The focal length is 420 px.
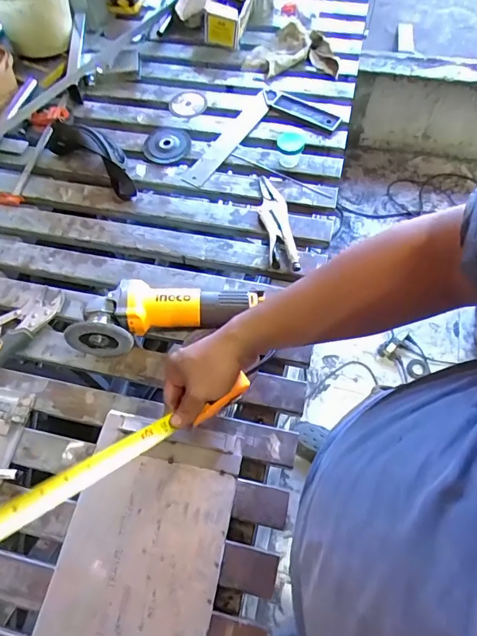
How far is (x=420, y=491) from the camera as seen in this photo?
0.931ft

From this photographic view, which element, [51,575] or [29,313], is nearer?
[51,575]

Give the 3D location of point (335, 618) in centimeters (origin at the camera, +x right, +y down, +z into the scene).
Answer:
(6.8, 21.2, 29.8)

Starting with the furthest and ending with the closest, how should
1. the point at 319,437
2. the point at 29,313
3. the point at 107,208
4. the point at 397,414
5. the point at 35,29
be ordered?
the point at 319,437
the point at 35,29
the point at 107,208
the point at 29,313
the point at 397,414

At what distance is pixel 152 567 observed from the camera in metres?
0.525

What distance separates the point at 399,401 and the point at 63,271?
0.589 m

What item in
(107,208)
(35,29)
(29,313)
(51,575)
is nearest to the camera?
(51,575)

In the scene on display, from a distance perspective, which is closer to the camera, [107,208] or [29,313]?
[29,313]

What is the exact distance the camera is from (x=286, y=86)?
906mm

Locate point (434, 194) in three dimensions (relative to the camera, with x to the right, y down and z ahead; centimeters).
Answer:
(84.5, -53.1, 181.8)

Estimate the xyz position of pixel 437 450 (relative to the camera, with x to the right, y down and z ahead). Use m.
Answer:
(0.139, 0.093, 0.296)

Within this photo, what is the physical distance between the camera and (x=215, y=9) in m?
0.913

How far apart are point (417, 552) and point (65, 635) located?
45.9 cm

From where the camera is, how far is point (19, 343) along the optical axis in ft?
2.136

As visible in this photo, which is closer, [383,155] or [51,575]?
[51,575]

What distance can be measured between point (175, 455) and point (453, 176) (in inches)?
73.06

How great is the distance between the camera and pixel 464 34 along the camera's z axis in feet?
5.713

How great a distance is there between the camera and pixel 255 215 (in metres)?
0.765

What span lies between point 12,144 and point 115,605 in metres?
0.836

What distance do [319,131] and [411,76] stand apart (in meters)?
1.080

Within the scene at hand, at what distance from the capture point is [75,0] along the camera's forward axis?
0.949m

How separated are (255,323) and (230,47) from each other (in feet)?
2.634

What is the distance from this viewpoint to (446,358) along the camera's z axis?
4.962 ft
